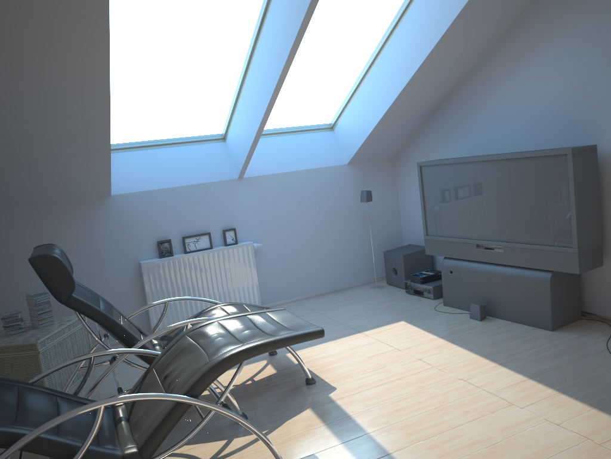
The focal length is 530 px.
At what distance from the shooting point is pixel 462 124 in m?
5.47

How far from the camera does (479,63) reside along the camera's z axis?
5.12 m

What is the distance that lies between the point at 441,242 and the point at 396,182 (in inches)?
64.1

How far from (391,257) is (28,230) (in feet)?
12.6

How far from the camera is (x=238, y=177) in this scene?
19.1ft

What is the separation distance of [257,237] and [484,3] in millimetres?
3230

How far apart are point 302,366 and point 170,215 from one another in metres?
2.49

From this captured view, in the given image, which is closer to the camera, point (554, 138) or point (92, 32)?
point (92, 32)

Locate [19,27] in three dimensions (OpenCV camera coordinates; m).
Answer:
(-1.68, -1.18, 3.11)

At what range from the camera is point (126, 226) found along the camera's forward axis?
211 inches

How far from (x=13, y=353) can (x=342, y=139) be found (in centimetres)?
410

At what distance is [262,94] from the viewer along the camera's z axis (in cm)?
476

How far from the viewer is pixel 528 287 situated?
173 inches

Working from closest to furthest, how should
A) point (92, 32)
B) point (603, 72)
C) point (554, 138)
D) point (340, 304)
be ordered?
point (92, 32) < point (603, 72) < point (554, 138) < point (340, 304)

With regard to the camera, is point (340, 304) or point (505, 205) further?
point (340, 304)

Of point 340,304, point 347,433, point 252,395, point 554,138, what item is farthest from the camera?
point 340,304

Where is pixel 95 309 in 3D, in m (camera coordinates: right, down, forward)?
(-1.29, 0.49, 3.25)

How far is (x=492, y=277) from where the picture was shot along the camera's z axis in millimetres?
4716

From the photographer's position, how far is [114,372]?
12.1ft

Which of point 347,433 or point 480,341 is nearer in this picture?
point 347,433

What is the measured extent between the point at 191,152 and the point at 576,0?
12.7ft

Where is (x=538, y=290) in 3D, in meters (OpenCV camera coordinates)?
(1.90, 0.49, 4.32)

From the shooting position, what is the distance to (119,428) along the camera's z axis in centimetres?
279
